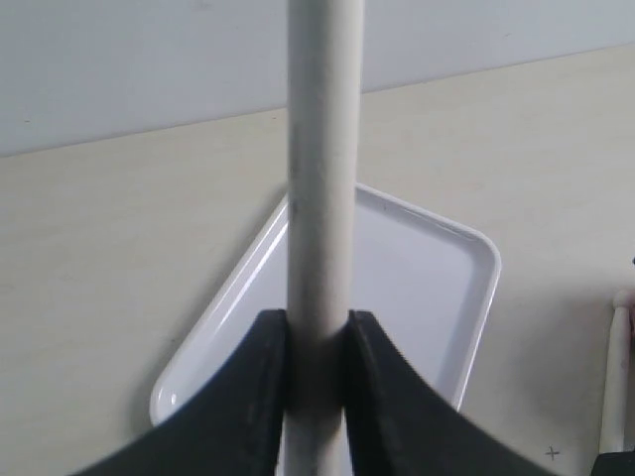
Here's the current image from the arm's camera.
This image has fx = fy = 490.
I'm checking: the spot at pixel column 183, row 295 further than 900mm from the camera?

nope

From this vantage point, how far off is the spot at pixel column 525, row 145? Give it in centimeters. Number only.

51.5

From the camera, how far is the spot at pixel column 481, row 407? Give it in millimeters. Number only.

354

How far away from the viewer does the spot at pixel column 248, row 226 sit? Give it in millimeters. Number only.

436

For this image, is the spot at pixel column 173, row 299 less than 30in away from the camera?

yep

